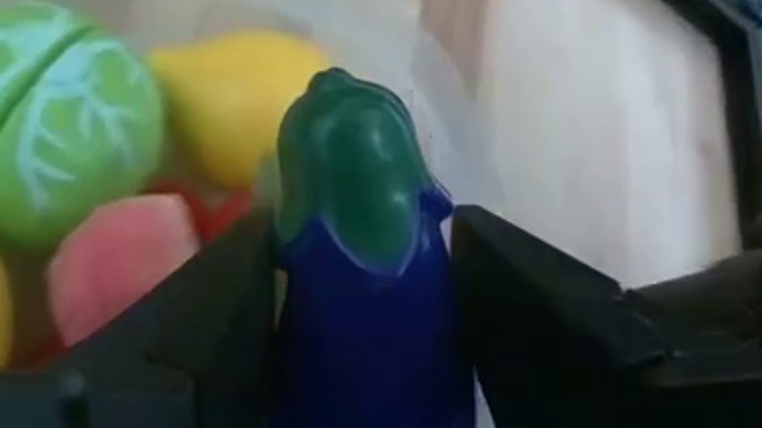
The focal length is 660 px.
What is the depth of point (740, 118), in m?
0.377
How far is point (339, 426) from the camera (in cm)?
8.4
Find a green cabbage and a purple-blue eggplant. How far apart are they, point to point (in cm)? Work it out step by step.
Green cabbage: at (27, 114), depth ≈ 11.9 cm
Purple-blue eggplant: at (359, 317), depth ≈ 8.3 cm
Difference across the image ≈ 6.3 cm
Depth difference = 11.9 - 8.3 = 3.6 cm
Total distance = √(difference across the image² + depth difference²) = √(6.3² + 3.6²) = 7.3 cm
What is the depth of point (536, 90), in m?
0.284
